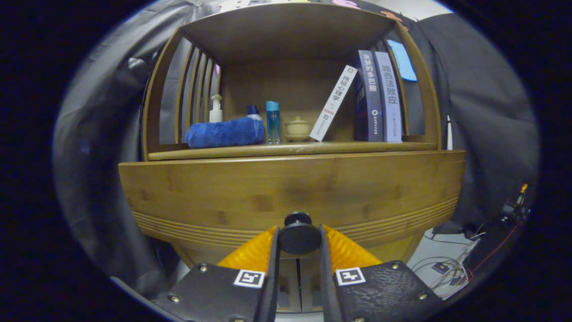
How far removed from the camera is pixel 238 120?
34.6cm

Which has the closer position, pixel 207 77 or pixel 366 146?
pixel 366 146

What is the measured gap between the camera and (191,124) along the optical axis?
379 mm

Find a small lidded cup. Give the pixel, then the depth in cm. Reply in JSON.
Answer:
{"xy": [297, 128], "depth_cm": 45.9}

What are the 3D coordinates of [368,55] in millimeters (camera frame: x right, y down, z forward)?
(192, -301, 289)

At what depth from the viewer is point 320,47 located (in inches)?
16.54

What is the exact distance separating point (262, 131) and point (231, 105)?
11.22 inches

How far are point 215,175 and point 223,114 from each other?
43.6 cm

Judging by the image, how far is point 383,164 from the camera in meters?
0.19

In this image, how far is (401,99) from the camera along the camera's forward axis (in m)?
0.29

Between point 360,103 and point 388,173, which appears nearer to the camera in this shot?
point 388,173

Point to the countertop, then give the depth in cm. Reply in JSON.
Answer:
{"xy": [296, 150], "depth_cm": 22.0}

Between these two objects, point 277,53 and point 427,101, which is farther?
point 277,53

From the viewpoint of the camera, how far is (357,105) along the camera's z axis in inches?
16.92

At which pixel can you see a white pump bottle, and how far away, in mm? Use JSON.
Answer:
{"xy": [216, 109], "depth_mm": 471}

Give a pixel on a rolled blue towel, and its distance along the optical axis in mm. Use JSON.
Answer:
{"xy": [225, 132], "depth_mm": 319}

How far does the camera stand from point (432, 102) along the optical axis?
0.20 meters

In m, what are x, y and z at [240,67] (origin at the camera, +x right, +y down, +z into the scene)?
(-0.185, -0.412, 0.529)

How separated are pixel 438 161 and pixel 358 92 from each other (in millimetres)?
300

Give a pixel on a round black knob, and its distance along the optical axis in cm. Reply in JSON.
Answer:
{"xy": [299, 236], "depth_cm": 12.8}

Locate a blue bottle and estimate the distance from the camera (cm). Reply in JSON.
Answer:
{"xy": [273, 122], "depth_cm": 48.4}

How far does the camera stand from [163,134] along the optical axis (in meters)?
0.53

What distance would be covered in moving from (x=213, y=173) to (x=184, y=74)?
33.2 cm
